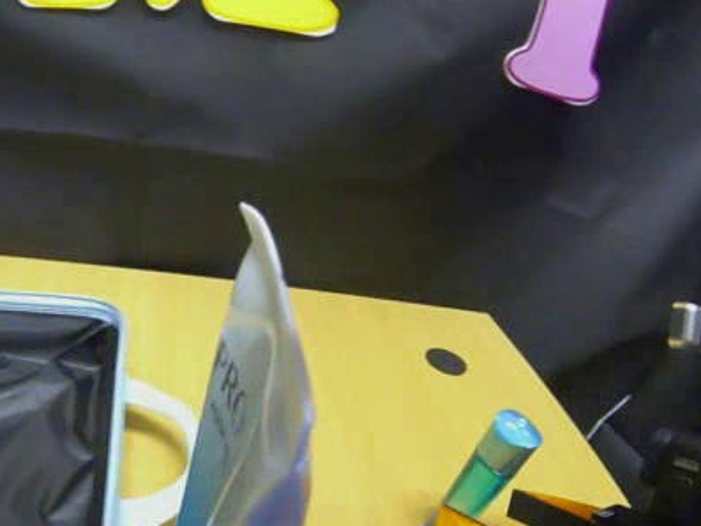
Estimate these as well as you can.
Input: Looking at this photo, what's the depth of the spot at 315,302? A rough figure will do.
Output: Around 70cm.
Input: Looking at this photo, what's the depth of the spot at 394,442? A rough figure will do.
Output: Around 50cm.
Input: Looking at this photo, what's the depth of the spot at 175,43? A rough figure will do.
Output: Around 55cm.
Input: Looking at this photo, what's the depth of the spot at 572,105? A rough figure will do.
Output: Around 69cm.
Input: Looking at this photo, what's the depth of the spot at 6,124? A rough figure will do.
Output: Around 53cm.
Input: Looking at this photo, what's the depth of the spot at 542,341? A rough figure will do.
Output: Around 82cm.
